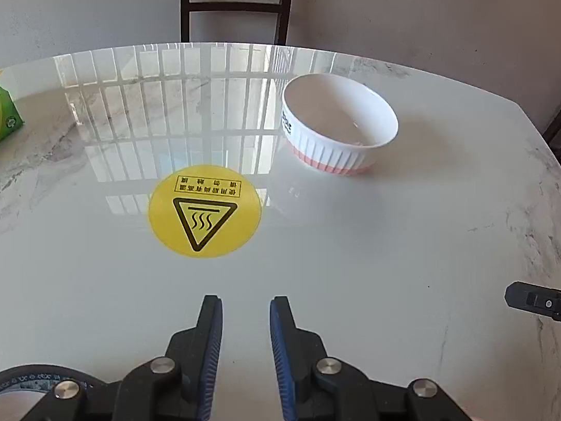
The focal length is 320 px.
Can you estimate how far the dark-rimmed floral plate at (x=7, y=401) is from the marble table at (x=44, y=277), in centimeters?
Around 11.3 centimeters

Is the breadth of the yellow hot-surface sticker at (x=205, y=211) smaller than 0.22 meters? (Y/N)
Y

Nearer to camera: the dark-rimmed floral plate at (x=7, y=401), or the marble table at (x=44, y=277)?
The dark-rimmed floral plate

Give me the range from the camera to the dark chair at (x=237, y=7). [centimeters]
Around 82.4 centimeters

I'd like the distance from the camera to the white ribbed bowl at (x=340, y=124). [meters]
Around 0.324 meters

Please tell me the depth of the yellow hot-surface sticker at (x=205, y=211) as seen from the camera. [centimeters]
Around 26.9 centimeters

